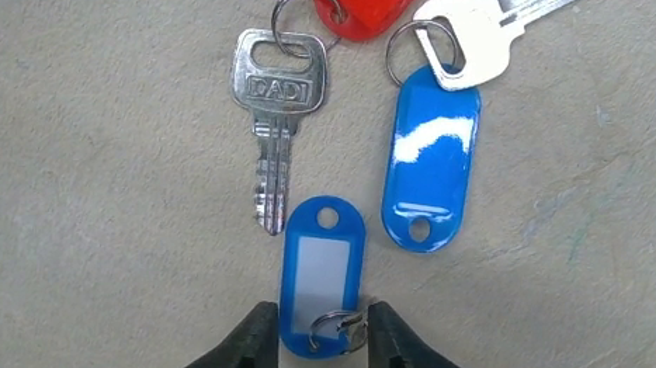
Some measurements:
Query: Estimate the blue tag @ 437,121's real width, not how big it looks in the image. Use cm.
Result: 2.1
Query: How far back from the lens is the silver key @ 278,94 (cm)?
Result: 14.2
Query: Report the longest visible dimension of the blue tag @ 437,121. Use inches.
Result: 1.7
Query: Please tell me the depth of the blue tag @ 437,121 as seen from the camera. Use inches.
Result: 5.6
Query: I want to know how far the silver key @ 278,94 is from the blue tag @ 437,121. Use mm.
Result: 41
